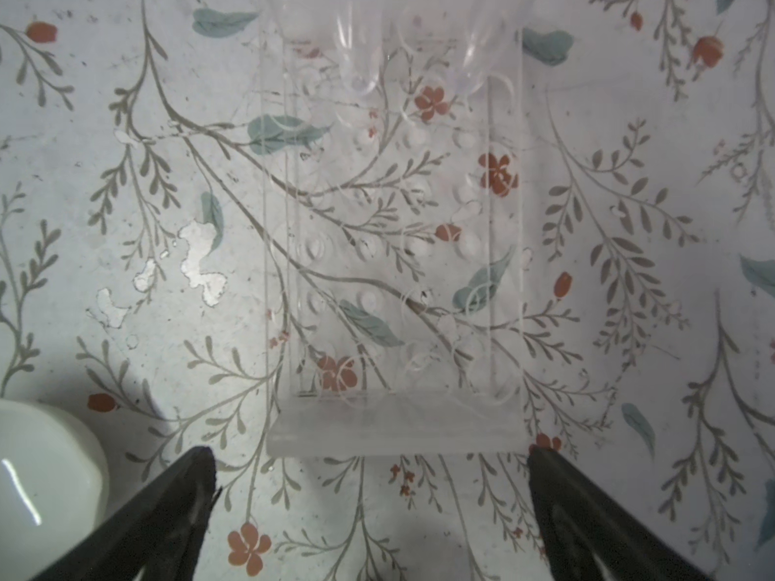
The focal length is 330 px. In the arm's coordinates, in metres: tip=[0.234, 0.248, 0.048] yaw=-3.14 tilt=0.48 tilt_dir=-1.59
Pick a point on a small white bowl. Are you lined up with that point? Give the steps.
Small white bowl: at (6, 463)
Going straight down, the gripper lands at: (368, 417)
Offset right in the image ≈ -0.126 m
Offset up in the image ≈ -0.010 m
Image right, in the arm's axes = (cos(yaw), sin(yaw)) = (cos(-3.14), sin(-3.14)) = (-1.000, -0.002)
Image up, in the arm's axes = (-sin(yaw), cos(yaw)) = (0.002, -1.000)
Move = offset right × image right + offset up × image up = -0.126 × (-1.000, -0.002) + (-0.010) × (0.002, -1.000) = (0.126, 0.010) m
Goal = tip + move = (0.234, 0.248) + (0.126, 0.010) = (0.360, 0.258) m
Length of the move = √(0.126² + 0.010²) = 0.126 m
Lined up (within 0.02 m)? 0.126 ≥ 0.02, so no
